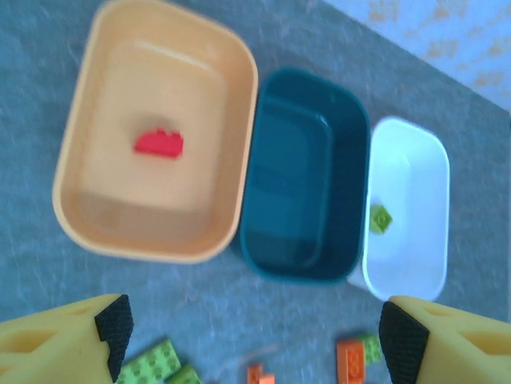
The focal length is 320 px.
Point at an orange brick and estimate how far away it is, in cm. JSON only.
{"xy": [350, 362], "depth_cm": 41.5}
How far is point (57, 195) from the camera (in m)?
0.249
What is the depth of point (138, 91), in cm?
34.5
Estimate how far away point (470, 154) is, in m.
0.617
